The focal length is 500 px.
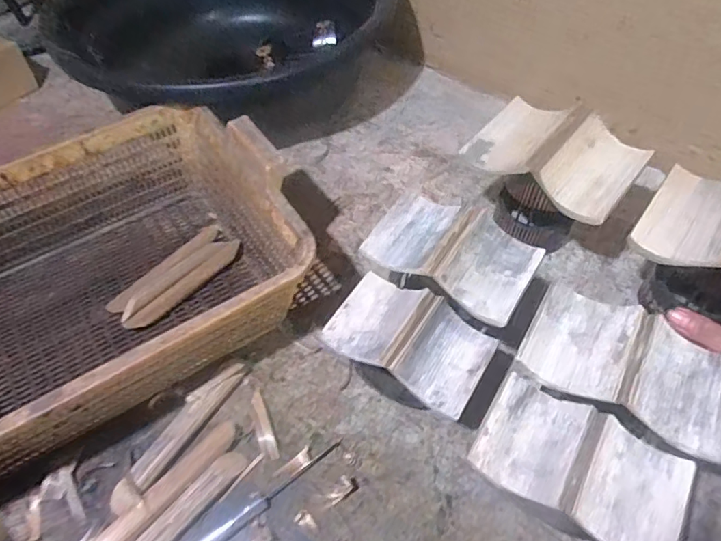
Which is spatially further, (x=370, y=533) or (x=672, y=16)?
(x=672, y=16)

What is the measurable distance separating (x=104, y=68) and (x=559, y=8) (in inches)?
26.06

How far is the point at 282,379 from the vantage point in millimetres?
454

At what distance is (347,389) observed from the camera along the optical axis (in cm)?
45.5

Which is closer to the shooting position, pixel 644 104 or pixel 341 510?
pixel 341 510

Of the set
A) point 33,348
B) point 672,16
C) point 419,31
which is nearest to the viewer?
point 33,348

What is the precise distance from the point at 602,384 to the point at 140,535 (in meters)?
0.351

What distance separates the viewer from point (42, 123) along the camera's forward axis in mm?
733

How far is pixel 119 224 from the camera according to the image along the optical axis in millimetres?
582

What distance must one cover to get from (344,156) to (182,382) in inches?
14.05

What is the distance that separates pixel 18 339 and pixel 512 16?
27.74 inches

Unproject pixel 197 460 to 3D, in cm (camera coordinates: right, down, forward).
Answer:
(-13.4, 15.6, 40.4)

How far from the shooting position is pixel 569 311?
1.252 feet

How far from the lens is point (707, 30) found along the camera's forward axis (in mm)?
533

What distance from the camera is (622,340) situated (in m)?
0.355

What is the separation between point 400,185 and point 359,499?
0.374 meters

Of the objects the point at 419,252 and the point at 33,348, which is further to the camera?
the point at 33,348

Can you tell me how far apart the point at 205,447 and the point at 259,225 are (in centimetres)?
20.6

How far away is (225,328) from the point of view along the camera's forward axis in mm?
479

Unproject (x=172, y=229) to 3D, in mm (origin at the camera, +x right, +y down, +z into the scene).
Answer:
(-227, -49, 603)

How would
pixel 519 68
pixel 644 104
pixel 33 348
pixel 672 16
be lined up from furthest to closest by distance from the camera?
pixel 519 68, pixel 644 104, pixel 672 16, pixel 33 348

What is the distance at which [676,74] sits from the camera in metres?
0.573

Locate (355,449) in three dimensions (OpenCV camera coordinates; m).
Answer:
(-0.005, 0.154, 0.427)
